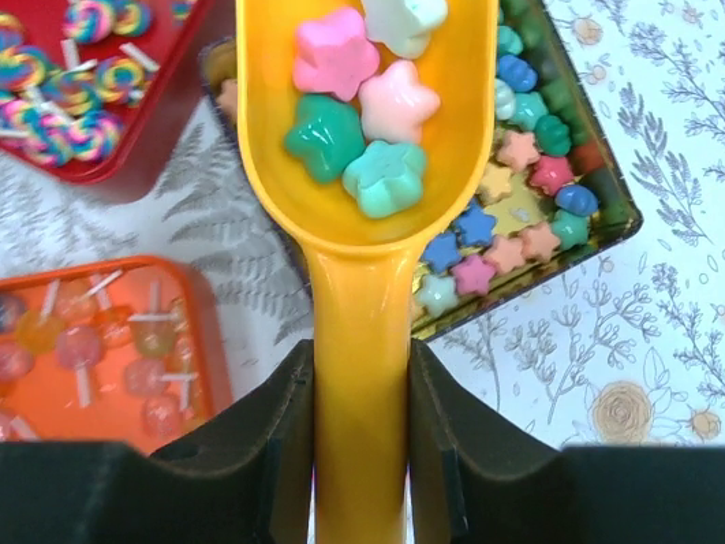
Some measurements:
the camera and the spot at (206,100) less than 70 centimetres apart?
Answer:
Yes
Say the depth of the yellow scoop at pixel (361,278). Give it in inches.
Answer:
4.6 inches
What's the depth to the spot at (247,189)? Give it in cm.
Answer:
30.4 centimetres
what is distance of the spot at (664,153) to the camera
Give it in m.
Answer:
0.328 metres
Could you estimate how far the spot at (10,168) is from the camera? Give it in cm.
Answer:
29.1 centimetres
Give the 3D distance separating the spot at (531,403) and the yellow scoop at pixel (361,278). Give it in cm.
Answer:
23.4 centimetres
